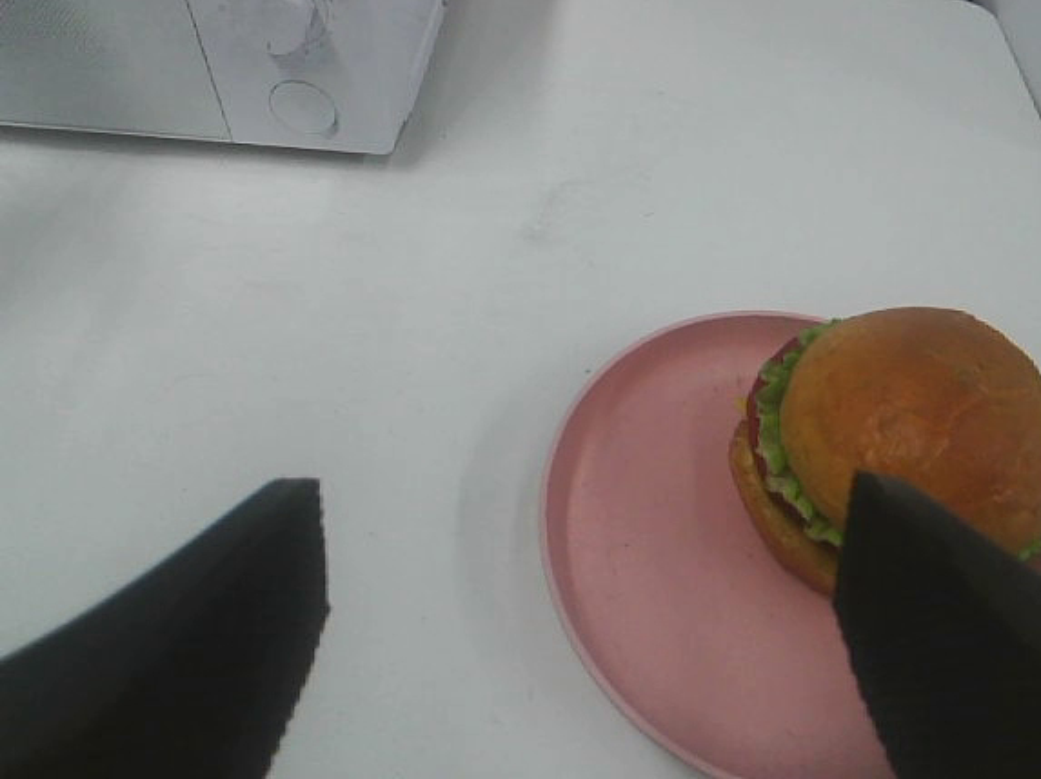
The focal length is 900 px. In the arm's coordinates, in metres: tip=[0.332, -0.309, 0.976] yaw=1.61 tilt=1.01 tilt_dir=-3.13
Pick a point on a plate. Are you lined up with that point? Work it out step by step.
Plate: pixel (638, 578)
Going straight down, the gripper lands: below the picture
Gap right in the picture ≈ 0.039 m
Gap up in the picture ≈ 0.086 m
Picture right, in the arm's axes = (cos(yaw), sin(yaw)) = (cos(1.61), sin(1.61)) = (-0.039, 0.999)
Picture up, in the arm's axes = (-sin(yaw), cos(yaw)) = (-0.999, -0.039)
Move = gap right * picture right + gap up * picture up = 0.039 * (-0.039, 0.999) + 0.086 * (-0.999, -0.039) = (-0.087, 0.036) m
Target = tip + move = (0.332, -0.309) + (-0.087, 0.036) = (0.245, -0.273) m
Length of the move = sqrt((-0.087)^2 + 0.036^2) = 0.094 m
Lined up (within 0.02 m)? 0.094 >= 0.02, so no
